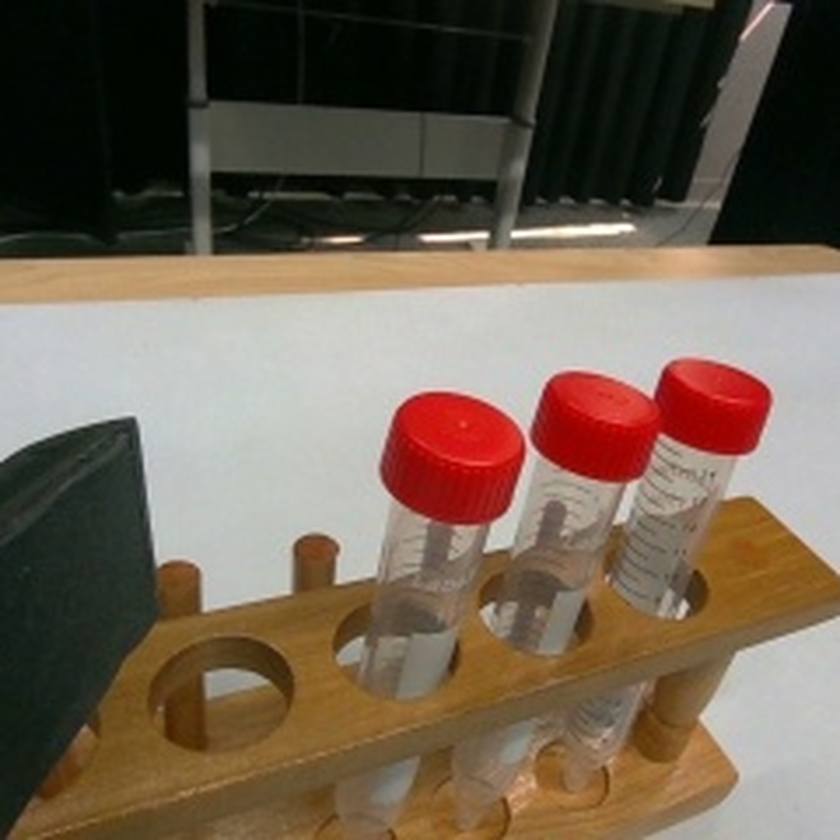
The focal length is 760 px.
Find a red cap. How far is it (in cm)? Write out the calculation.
Location: (453, 446)
Edge pixels: (390, 440), (514, 477)
Size in pixels = √((514 − 390)² + (477 − 440)²) = 129 px
Real size ≈ 1.9 cm
Depth = focal length × real size ÷ size in pixels = 760 × 1.9 ÷ 129 = 11.2 cm
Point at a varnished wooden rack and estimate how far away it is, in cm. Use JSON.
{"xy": [306, 729], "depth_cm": 12.1}
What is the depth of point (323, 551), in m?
0.168
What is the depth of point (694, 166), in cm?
261.5
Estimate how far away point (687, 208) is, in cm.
271.4
